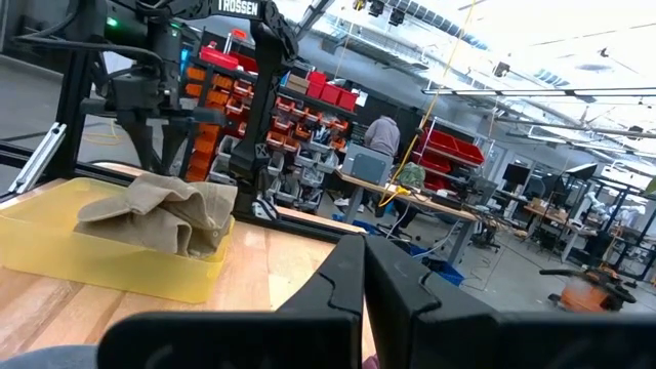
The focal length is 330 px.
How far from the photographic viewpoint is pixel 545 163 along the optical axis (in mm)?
4685

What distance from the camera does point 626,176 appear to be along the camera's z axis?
4326 millimetres

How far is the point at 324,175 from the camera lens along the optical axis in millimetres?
2137

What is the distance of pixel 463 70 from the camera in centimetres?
434.2

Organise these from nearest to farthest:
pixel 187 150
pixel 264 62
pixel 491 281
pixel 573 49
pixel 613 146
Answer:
pixel 264 62 < pixel 187 150 < pixel 491 281 < pixel 573 49 < pixel 613 146

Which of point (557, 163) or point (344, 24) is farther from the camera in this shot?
point (557, 163)

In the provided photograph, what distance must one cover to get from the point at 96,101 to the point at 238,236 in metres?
0.332

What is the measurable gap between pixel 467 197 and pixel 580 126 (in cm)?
280.4

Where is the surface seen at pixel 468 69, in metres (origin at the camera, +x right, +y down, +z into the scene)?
(1.838, -1.532, 4.333)

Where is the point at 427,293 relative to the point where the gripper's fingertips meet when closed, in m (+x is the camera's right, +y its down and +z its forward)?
(0.008, 0.002, -0.047)

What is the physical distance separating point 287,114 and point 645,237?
4.664 m

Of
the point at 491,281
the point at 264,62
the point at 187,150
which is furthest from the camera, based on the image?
the point at 491,281

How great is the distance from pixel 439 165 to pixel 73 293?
11.857 feet

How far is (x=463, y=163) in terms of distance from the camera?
3.689 meters

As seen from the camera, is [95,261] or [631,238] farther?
[631,238]

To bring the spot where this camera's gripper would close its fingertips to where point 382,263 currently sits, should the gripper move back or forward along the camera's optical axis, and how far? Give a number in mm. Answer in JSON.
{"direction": "back", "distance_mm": 32}

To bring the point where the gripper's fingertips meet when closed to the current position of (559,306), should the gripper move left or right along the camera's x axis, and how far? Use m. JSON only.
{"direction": "right", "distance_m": 2.145}

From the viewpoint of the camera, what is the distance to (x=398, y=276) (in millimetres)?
70

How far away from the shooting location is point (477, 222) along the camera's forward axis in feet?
8.310

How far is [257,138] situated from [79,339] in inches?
18.53

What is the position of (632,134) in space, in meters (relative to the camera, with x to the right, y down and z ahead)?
(3.945, -0.658, 4.252)

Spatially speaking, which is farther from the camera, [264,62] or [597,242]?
[597,242]

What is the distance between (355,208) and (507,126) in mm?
3369

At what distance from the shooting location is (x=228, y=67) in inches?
87.93

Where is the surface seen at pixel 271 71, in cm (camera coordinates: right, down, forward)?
(-11.7, -23.0, 66.5)

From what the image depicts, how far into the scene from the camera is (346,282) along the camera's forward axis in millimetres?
68

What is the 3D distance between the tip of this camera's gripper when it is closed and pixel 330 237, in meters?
0.688
